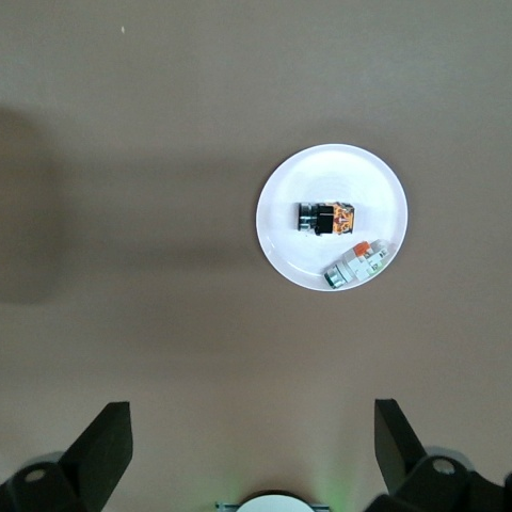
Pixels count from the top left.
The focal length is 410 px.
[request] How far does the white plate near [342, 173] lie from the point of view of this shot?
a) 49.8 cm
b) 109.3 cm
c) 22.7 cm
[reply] a
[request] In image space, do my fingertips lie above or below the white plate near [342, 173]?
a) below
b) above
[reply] a
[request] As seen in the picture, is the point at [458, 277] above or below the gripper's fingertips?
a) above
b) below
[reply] a
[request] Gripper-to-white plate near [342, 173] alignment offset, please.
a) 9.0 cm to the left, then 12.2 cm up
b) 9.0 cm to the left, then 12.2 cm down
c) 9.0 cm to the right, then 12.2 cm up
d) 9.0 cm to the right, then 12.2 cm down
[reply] c
